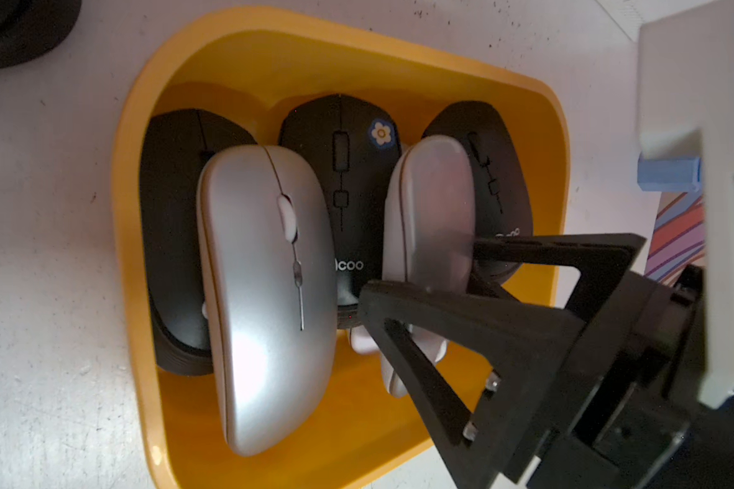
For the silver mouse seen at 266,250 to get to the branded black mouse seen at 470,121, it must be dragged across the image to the right.
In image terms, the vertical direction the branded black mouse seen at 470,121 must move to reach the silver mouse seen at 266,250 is down.
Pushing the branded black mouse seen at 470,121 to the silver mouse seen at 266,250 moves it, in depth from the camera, closer
